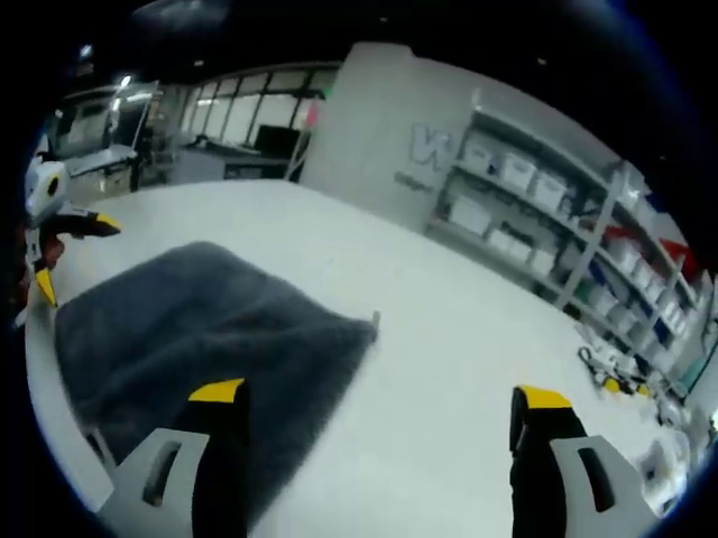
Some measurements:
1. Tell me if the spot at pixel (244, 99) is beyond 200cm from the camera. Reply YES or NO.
YES
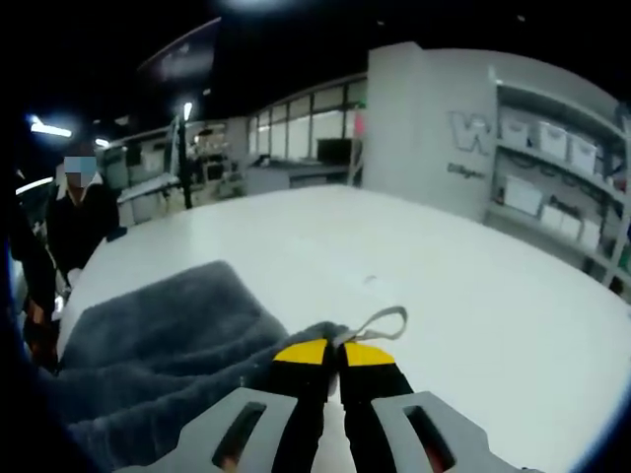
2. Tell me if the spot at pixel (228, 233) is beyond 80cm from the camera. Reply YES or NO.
NO
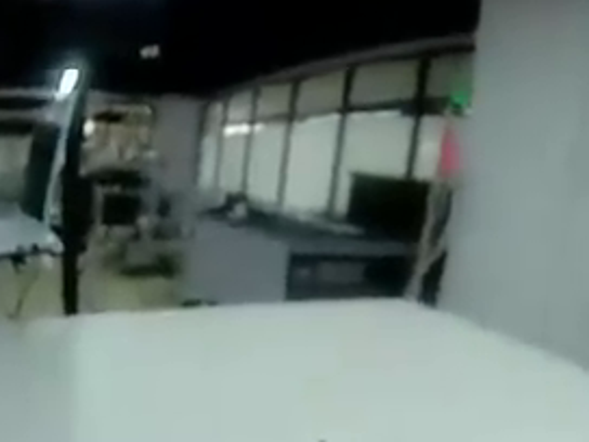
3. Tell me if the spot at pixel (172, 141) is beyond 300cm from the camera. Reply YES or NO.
YES
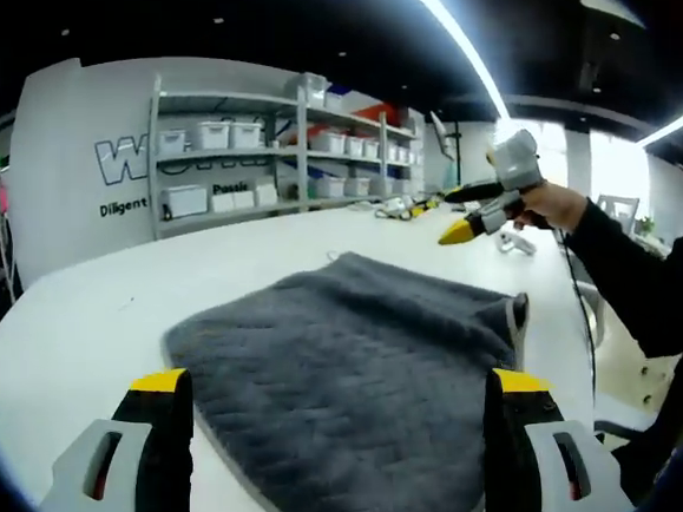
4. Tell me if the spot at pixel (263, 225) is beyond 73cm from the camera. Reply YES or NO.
YES
